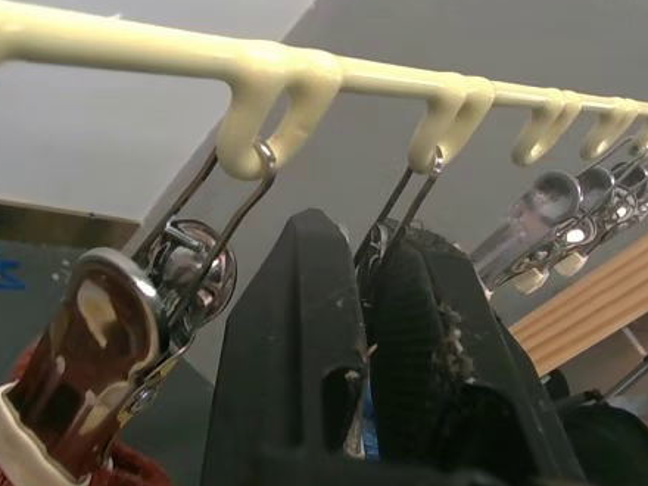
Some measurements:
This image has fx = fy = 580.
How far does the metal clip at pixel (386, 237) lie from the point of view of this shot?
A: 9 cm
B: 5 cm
A
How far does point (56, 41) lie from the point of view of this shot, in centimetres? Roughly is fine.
6 cm
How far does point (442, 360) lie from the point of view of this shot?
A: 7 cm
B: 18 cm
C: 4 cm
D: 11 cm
A
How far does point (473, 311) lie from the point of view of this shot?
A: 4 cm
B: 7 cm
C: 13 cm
B
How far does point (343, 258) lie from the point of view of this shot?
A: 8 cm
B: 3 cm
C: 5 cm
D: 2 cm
A
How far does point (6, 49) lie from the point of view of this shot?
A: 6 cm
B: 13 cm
A
